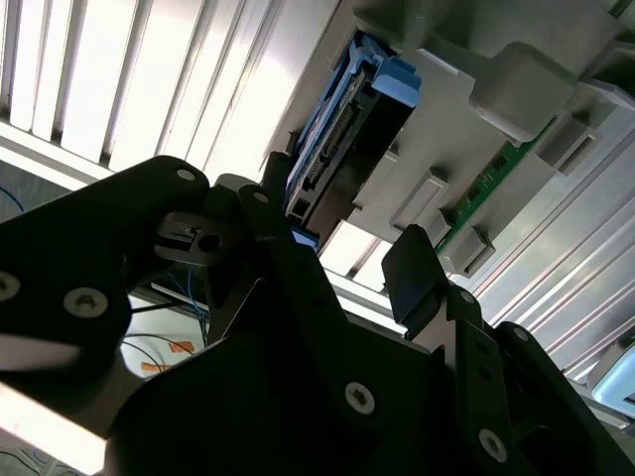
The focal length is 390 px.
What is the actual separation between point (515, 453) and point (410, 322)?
0.063 meters

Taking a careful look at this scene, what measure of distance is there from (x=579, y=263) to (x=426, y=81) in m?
0.233

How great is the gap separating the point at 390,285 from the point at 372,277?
232 millimetres

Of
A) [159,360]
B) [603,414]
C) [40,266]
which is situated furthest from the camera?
[159,360]

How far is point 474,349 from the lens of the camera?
90 millimetres

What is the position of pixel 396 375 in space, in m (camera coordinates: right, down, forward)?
(0.016, 0.028, 0.080)

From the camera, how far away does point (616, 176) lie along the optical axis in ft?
1.047

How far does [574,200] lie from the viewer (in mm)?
332

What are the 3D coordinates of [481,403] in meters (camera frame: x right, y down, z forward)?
(0.032, 0.032, 0.076)

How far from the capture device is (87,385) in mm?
61

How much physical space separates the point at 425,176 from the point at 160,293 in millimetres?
1177

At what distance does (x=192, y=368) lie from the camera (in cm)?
6.4

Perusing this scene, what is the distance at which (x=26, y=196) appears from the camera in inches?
52.58

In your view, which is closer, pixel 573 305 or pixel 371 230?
pixel 371 230

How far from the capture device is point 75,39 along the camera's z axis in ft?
0.924

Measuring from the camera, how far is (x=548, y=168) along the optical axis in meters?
0.311

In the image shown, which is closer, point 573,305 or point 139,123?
point 139,123

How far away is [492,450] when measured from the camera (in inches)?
2.60

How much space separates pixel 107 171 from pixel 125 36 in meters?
0.112

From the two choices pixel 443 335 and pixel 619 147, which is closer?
pixel 443 335

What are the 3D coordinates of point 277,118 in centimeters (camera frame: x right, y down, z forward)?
(-3.1, -9.2, 30.5)

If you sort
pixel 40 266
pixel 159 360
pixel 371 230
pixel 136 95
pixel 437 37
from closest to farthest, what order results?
pixel 40 266 → pixel 437 37 → pixel 136 95 → pixel 371 230 → pixel 159 360

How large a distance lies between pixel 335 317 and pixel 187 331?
4.847 feet
